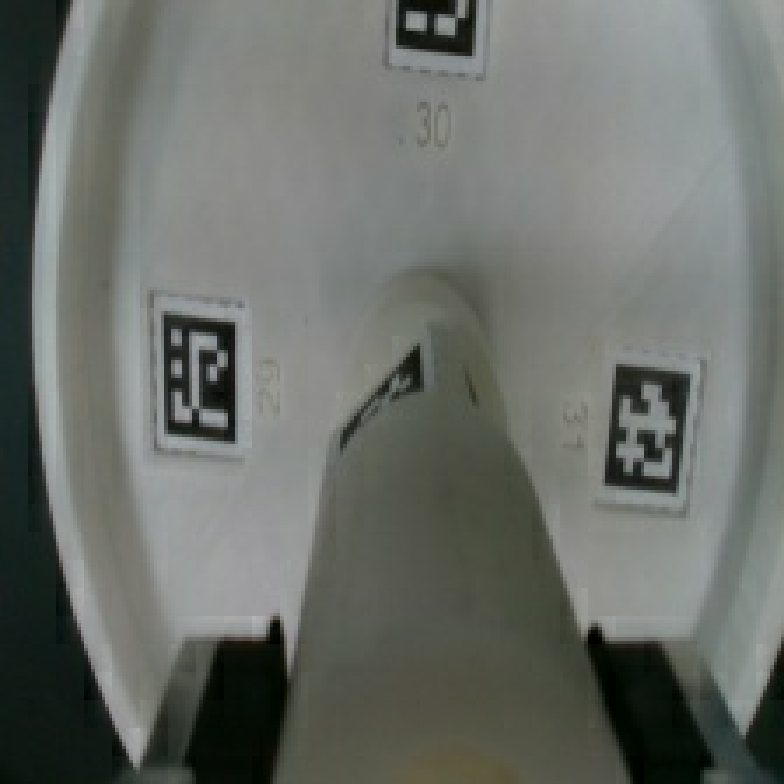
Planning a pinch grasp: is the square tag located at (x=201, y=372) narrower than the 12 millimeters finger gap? no
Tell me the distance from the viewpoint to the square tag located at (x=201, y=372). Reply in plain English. It's about 159 millimeters away.
